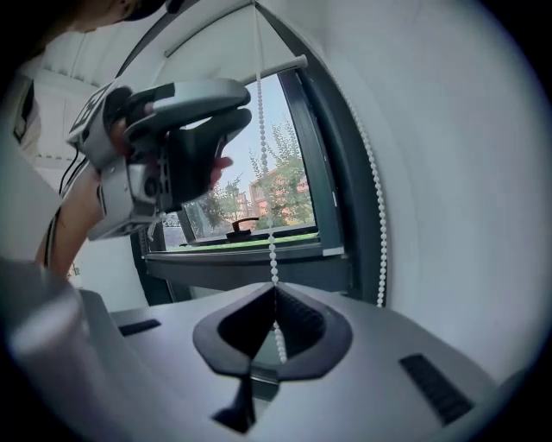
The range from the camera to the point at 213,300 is 69 millimetres.
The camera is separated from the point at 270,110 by 374 millimetres.
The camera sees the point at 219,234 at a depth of 565 millimetres.
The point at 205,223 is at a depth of 581 millimetres.
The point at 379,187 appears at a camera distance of 129 millimetres.
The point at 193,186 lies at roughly 117 millimetres from the camera.
